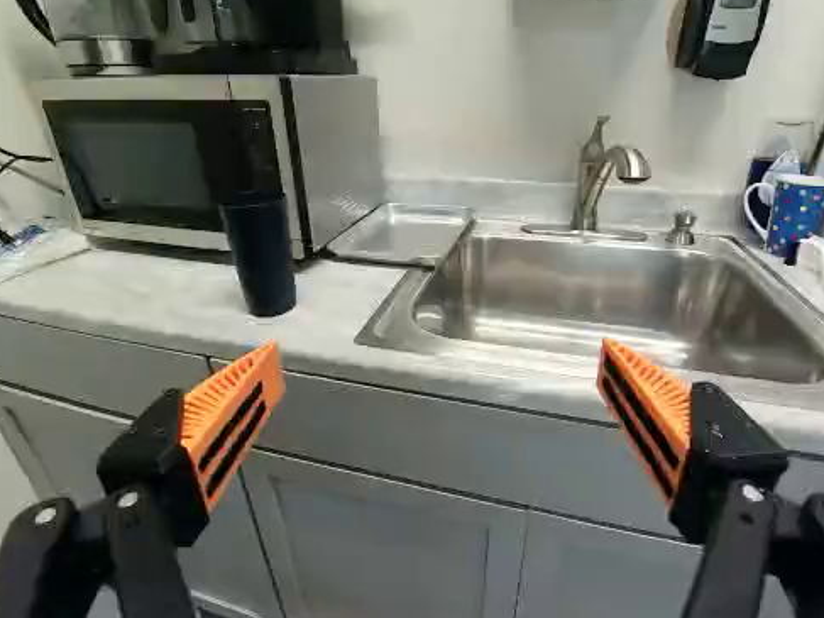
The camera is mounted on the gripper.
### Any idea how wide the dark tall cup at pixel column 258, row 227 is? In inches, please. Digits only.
2.9

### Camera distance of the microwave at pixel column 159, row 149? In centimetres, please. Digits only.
68.0

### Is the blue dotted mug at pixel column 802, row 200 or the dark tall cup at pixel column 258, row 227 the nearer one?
dark tall cup

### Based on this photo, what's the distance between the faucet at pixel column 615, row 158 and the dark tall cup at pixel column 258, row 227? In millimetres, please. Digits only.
567

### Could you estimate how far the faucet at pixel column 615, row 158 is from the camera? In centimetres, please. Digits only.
67.7

